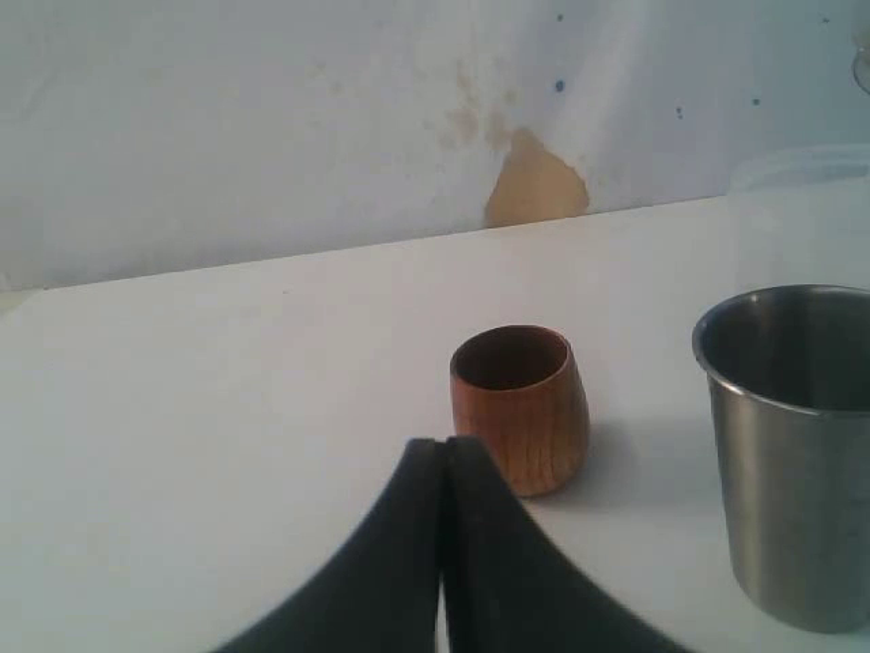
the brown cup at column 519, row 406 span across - 2.7 in
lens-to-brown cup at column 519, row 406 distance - 12.7 in
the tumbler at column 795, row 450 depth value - 8.7 in
